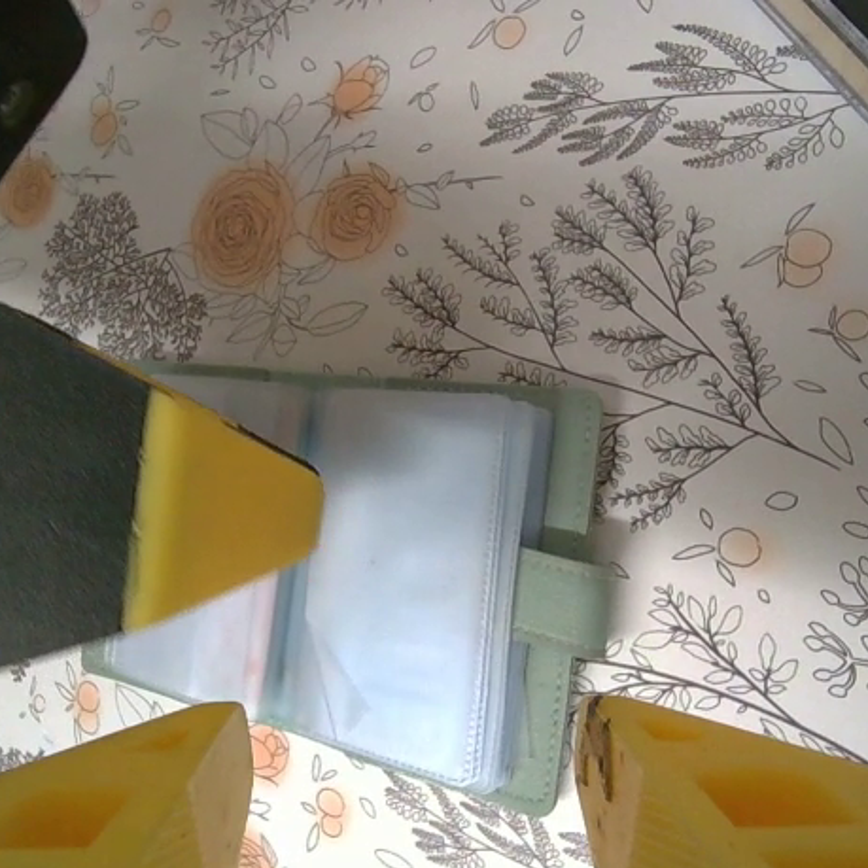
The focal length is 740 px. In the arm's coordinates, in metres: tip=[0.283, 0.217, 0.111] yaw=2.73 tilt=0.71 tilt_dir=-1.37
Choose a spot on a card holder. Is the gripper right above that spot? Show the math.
Card holder: at (556, 609)
Going straight down, the gripper lands at: (571, 647)
Error right in the image ≈ -0.003 m
Error up in the image ≈ 0.009 m
Image right, in the arm's axes = (cos(yaw), sin(yaw)) = (cos(2.73), sin(2.73)) = (-0.916, 0.400)
Image up, in the arm's axes = (-sin(yaw), cos(yaw)) = (-0.400, -0.916)
Move = error right · image right + error up · image up = -0.003 · (-0.916, 0.400) + 0.009 · (-0.400, -0.916) = (-0.001, -0.009) m
New position = tip + move = (0.283, 0.217) + (-0.001, -0.009) = (0.282, 0.208) m
Distance to move = √((-0.001)² + (-0.009)²) = 0.009 m
Lined up (within 0.02 m)? 0.009 < 0.02, so yes
